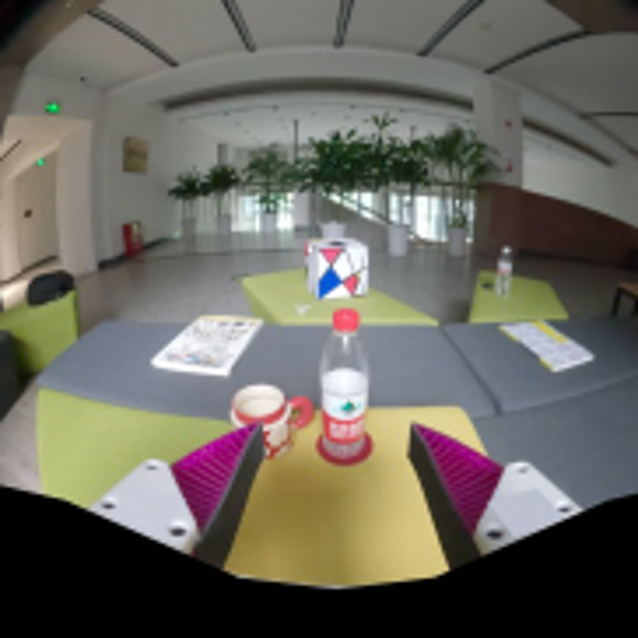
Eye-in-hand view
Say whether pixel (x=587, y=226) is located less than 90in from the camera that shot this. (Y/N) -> N
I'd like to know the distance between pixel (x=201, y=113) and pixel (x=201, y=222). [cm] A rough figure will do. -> 256cm
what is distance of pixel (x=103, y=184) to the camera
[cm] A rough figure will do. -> 347cm
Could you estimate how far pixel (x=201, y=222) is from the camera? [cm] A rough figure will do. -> 637cm
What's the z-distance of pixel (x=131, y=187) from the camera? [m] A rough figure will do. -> 4.21m
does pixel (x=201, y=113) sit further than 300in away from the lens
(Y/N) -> N
